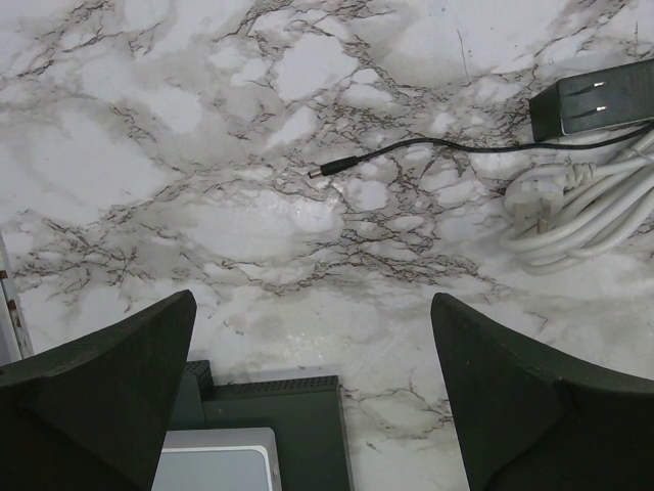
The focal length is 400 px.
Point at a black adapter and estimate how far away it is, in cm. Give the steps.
Location: (609, 97)
Opposite edges: (588, 73), (599, 128)
Size in the image = √((599 - 588)² + (128 - 73)²) = 56 px
Actual size ≈ 3.1 cm
Depth = focal length · actual size / size in the image = 400 · 3.1 / 56 = 22.1 cm
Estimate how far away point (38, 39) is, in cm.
29.1
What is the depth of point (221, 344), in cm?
31.1
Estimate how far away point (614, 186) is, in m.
0.252
